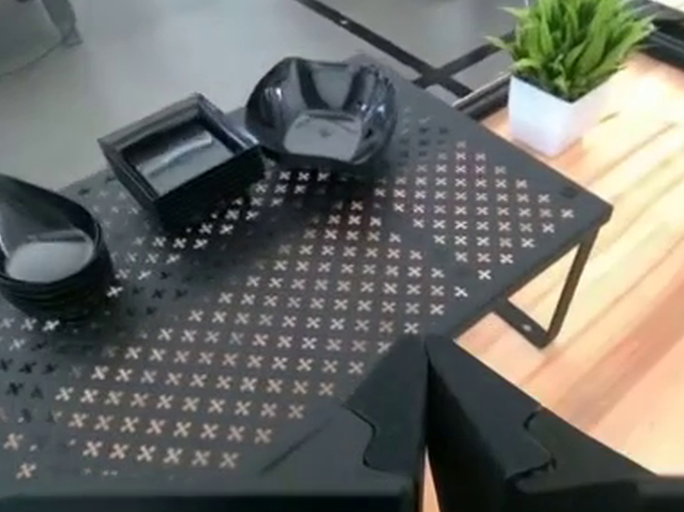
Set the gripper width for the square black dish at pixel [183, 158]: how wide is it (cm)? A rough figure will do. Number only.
6
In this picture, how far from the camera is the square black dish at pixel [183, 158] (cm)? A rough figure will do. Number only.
31
